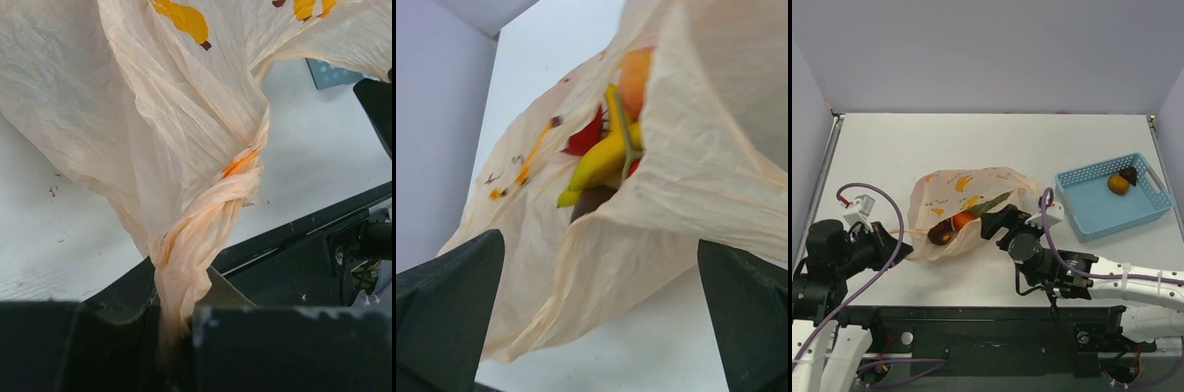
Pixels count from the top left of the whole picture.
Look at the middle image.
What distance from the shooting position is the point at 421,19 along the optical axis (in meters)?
0.733

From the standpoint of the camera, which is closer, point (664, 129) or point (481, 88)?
point (664, 129)

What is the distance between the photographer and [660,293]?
354mm

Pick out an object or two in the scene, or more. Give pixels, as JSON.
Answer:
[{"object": "red fruit", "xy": [586, 139]}, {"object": "dark fruit", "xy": [590, 202]}, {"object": "yellow banana", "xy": [598, 161]}, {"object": "peach-orange fruit", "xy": [634, 74]}]

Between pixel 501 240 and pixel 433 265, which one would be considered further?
pixel 501 240

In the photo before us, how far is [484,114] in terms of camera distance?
0.754 m

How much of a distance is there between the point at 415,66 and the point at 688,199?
0.745 m

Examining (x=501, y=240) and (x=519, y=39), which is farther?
(x=519, y=39)

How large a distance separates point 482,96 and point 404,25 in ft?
0.643

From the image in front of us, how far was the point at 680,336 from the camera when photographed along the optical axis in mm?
327

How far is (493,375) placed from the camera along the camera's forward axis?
496 mm

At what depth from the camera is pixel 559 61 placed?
610 mm

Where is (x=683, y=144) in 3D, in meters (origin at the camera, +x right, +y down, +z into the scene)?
(0.034, -0.019, 0.131)

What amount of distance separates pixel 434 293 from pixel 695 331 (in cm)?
28.2

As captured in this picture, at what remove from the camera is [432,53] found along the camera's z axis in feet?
2.428

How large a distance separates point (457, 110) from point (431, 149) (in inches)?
4.32

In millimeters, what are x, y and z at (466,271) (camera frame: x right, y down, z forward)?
(-39, 23, 111)

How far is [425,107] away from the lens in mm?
716
